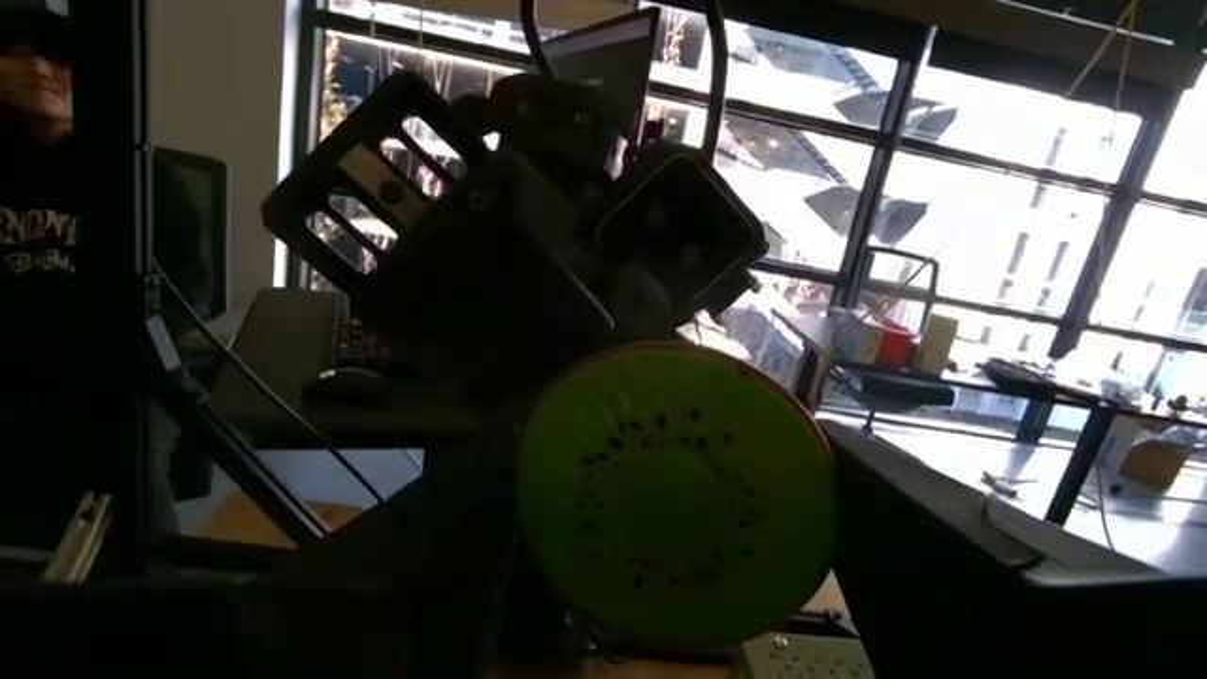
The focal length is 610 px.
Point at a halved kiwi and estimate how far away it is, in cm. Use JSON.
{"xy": [676, 481], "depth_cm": 9.1}
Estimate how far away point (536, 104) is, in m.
0.255
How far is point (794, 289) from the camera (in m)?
3.607
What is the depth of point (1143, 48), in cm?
321.6
